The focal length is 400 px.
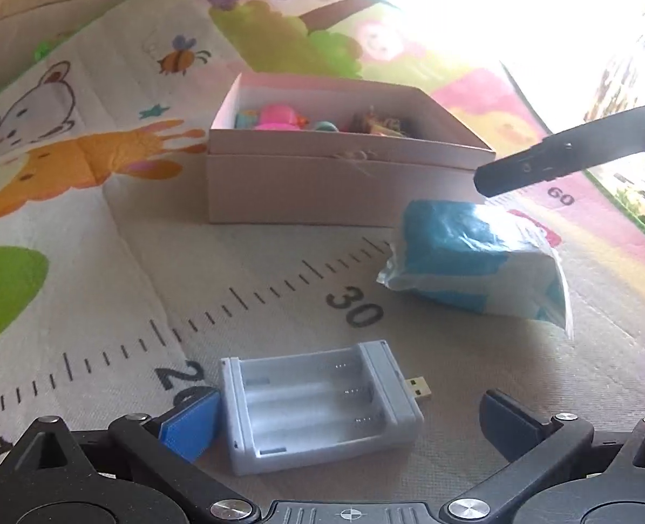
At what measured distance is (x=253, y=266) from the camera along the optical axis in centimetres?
24.0

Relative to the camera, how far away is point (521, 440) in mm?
94

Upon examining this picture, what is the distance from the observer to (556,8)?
5.264 ft

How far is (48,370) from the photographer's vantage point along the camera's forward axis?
0.519 ft

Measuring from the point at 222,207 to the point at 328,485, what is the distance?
191 mm

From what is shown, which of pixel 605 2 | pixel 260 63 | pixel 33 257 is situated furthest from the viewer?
pixel 605 2

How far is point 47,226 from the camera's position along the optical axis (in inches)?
9.97

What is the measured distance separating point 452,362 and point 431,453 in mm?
55

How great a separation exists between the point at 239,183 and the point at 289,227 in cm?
4.6

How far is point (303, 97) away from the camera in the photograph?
0.388 m

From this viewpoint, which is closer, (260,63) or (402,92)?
(402,92)

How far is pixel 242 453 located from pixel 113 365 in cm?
8.8

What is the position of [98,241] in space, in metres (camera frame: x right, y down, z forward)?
(-0.153, -0.016, 0.245)

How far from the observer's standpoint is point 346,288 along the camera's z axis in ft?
0.755

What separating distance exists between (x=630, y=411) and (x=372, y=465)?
0.156m

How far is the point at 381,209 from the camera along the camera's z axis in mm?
279

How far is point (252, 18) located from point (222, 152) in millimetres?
410

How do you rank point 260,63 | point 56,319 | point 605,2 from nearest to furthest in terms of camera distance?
point 56,319 → point 260,63 → point 605,2

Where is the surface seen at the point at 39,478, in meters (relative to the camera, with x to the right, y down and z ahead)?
(-0.057, 0.041, 0.057)

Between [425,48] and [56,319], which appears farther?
[425,48]

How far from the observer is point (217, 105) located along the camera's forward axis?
19.86 inches

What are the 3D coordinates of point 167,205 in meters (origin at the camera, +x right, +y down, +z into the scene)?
(-0.116, -0.044, 0.286)

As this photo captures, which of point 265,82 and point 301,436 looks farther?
point 265,82
